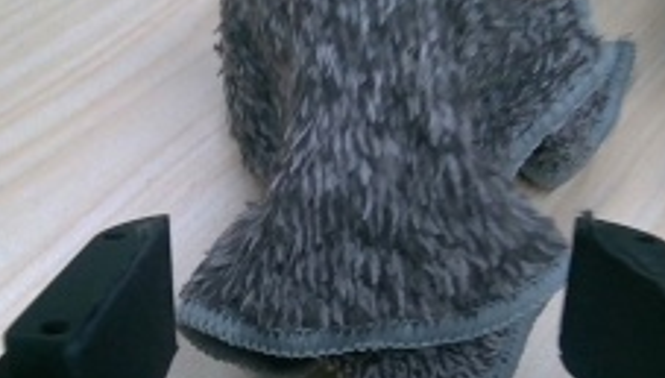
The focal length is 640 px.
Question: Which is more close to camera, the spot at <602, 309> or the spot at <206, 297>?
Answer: spot at <602, 309>

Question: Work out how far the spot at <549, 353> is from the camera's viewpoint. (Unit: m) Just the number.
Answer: 0.167

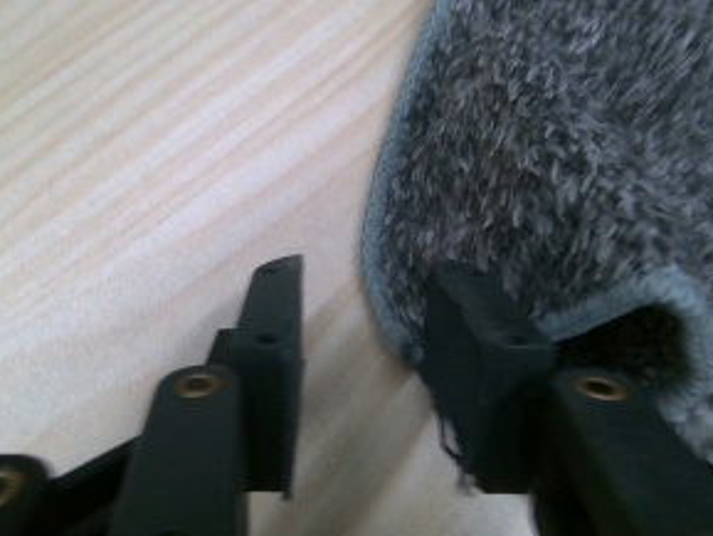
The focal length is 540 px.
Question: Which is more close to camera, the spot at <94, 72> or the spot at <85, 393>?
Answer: spot at <85, 393>

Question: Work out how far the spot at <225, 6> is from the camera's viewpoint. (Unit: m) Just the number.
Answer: 0.149

